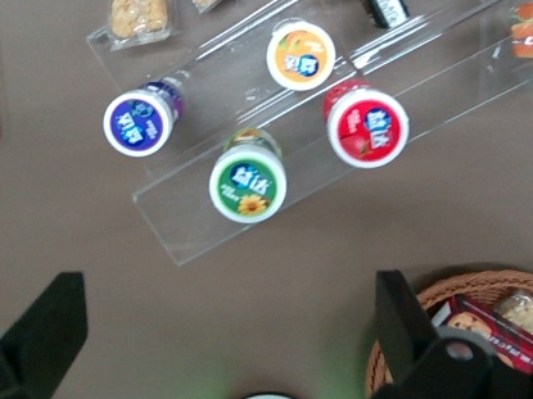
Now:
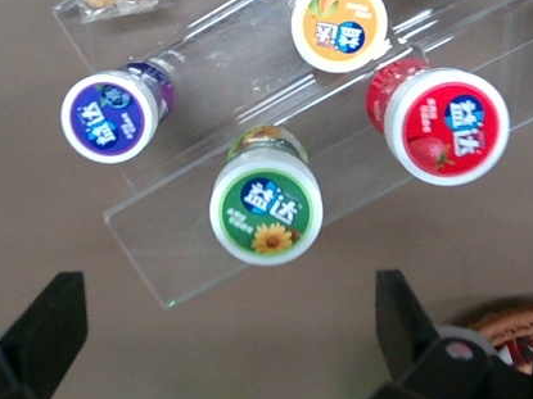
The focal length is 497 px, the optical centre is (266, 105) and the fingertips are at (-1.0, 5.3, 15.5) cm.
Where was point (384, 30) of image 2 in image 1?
[333, 60]
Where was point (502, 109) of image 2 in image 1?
[403, 116]
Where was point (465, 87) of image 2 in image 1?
[377, 102]
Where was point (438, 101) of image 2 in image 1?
[360, 112]
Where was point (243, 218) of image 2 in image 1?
[232, 191]
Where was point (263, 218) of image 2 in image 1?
[246, 191]
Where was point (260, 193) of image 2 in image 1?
[243, 174]
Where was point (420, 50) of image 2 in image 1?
[362, 73]
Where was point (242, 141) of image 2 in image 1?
[233, 140]
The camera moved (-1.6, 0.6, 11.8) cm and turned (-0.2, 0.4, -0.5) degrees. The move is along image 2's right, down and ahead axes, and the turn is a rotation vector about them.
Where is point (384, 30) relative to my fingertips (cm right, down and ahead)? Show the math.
Match in image 1: (333, 60)
Lens distortion: small
Without the rotation = (333, 60) rotated by (0.2, -0.4, 0.5) degrees = (330, 59)
Parallax in x = 330 - 384 = -54 px
Pixels from centre = 330 - 266 = 64 px
Depth = (focal length * move right - pixels from centre * move ahead) / parallax = (497 * (-1.6) - 64 * 11.8) / (-54) = (-795.2 - 755.2) / (-54) = -1550.4 / (-54) = 28.7 cm
Right of the camera = (x - centre x) * depth / focal length = (384 - 266) * 28.7 / 497 = 6.8 cm
Down from the camera = (y - centre y) * depth / focal length = (30 - 105) * 28.7 / 497 = -4.3 cm
Offset = (right, down, depth) - fingertips = (6.8, -4.3, 28.7) - (-1.0, 5.3, 15.5) = (7.8, -9.6, 13.2) cm
Is that point where the fingertips would close? no
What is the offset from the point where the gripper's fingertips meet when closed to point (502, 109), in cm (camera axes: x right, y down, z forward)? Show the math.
Match in image 1: (403, 116)
Lens distortion: small
Without the rotation = (403, 116) rotated by (0.2, -0.4, 0.5) degrees = (399, 115)
Parallax in x = 399 - 502 = -103 px
Pixels from centre = 399 - 266 = 133 px
Depth = (focal length * move right - pixels from centre * move ahead) / parallax = (497 * (-1.6) - 133 * 11.8) / (-103) = (-795.2 - 1569.4) / (-103) = -2364.6 / (-103) = 23.0 cm
Right of the camera = (x - centre x) * depth / focal length = (502 - 266) * 23.0 / 497 = 10.9 cm
Down from the camera = (y - centre y) * depth / focal length = (109 - 105) * 23.0 / 497 = 0.2 cm
Offset = (right, down, depth) - fingertips = (10.9, 0.2, 23.0) - (-1.0, 5.3, 15.5) = (11.9, -5.1, 7.5) cm
Is that point where the fingertips would close? no
